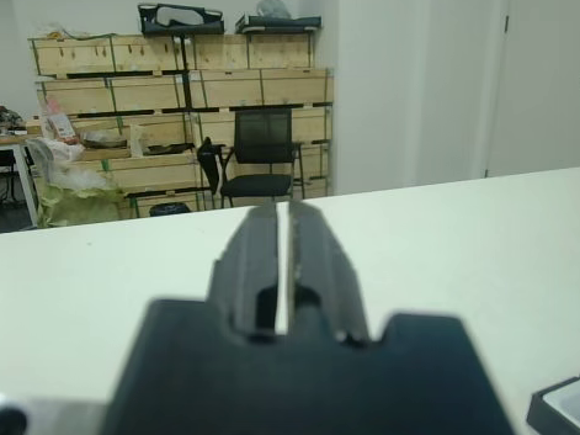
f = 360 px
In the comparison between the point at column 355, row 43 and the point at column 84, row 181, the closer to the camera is the point at column 84, row 181.
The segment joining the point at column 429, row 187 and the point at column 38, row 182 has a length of 2.54 metres.
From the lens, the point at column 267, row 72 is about 2.84 metres away.
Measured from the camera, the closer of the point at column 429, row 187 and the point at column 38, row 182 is the point at column 429, row 187.
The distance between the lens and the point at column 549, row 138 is 2.61 metres.
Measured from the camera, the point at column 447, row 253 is 0.44 metres away.
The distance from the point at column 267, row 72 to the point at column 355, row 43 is 0.67 metres.
